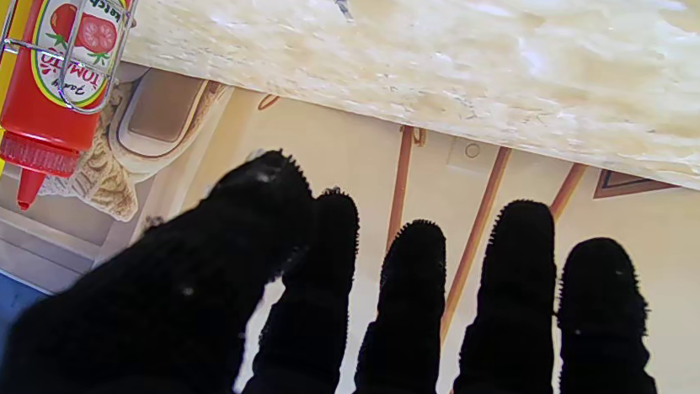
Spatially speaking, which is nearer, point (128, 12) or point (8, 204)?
point (128, 12)

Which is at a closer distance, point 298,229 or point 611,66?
point 298,229

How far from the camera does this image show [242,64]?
1.491ft

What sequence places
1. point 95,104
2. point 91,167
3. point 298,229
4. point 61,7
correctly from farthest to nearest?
1. point 91,167
2. point 95,104
3. point 61,7
4. point 298,229

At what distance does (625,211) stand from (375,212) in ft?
0.773

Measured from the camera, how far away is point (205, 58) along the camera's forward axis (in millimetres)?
476

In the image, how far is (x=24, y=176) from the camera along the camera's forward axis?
28.1 cm

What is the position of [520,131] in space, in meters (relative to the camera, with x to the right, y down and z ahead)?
(0.137, -0.051, 0.376)

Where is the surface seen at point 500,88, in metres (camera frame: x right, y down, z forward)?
(0.095, -0.067, 0.298)

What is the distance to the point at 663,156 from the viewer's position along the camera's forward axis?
0.321m

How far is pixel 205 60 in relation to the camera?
0.479m

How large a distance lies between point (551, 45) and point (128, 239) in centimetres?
51.6

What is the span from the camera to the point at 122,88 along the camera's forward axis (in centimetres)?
62.0

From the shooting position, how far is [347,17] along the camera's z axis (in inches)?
10.67

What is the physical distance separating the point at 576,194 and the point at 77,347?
0.448m

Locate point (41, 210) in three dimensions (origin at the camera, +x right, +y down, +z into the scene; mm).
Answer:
(-415, 20, 621)

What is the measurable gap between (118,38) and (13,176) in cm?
50.0

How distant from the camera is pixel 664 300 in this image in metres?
0.374

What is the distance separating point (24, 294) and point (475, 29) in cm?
64.9

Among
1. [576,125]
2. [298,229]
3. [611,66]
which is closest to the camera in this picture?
[298,229]

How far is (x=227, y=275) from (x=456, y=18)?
0.201 m

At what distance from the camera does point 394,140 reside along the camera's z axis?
508 millimetres
